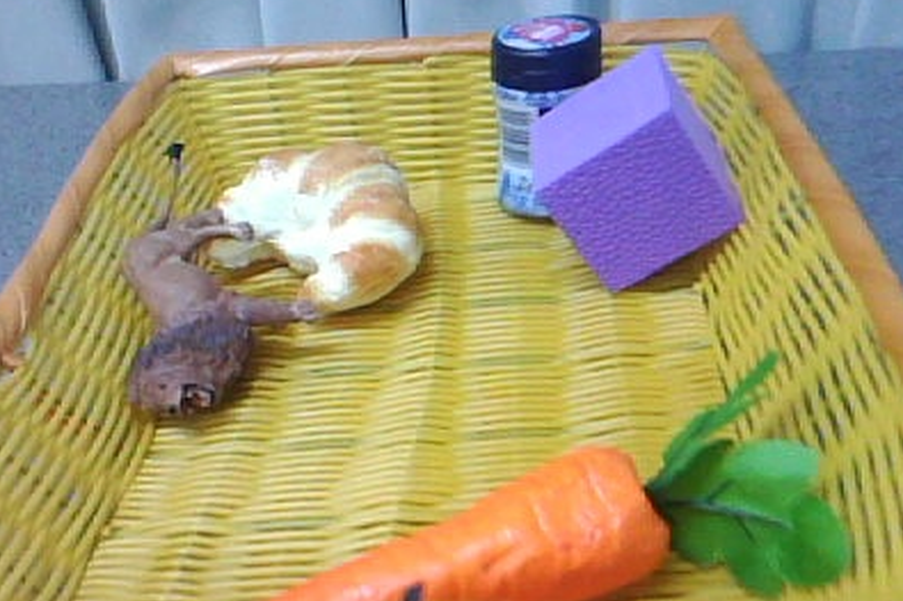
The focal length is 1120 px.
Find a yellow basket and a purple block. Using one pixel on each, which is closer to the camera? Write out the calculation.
Yellow basket: at (46, 542), depth ≈ 35.3 cm
Purple block: at (632, 174), depth ≈ 42.6 cm
Compare the depths: 35.3 < 42.6
Answer: yellow basket
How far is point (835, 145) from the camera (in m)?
0.57
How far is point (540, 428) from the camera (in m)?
0.40
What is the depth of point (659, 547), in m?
0.31
